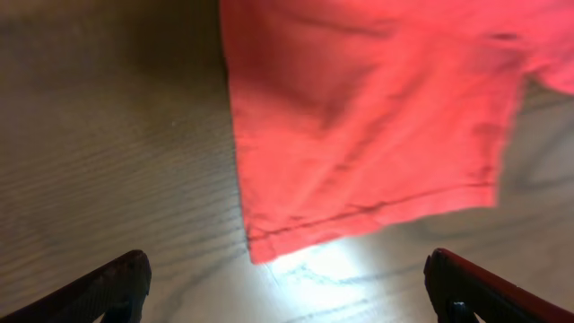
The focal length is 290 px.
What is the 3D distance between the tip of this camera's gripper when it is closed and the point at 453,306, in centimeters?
5.0

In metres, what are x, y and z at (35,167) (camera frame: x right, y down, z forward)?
(-0.159, 0.003, 0.180)

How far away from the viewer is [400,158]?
0.707 feet

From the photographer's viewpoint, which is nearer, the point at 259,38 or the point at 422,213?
the point at 259,38

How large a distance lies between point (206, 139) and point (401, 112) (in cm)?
13.8

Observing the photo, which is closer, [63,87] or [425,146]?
[63,87]

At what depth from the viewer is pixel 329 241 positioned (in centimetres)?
21.9

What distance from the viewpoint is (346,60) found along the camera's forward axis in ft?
0.645

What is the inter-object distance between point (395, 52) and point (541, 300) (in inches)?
6.90

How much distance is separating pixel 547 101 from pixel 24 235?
1.287 feet

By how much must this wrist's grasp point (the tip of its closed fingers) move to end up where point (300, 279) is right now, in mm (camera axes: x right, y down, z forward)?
(10, 55, 125)

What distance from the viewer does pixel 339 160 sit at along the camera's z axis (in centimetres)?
20.8

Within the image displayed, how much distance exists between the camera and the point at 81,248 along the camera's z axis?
0.631 ft

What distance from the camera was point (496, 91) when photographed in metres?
0.220

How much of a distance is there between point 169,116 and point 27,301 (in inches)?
6.15

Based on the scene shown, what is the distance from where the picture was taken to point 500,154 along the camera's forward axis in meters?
0.231

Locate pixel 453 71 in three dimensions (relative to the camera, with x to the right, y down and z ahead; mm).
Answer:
(120, -66, 211)

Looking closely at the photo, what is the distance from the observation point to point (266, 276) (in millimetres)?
216

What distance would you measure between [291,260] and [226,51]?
0.503 feet

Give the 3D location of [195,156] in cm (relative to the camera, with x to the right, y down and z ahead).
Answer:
(-6.2, -0.4, 19.4)

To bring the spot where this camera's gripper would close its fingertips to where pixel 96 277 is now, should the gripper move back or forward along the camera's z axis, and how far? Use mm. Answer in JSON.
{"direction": "back", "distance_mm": 24}

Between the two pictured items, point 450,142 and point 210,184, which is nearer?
point 210,184

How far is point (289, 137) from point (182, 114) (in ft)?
0.235

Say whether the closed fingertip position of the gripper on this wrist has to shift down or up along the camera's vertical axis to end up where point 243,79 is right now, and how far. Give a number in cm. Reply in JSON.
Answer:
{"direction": "up", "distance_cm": 8.7}

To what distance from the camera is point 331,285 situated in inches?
8.87
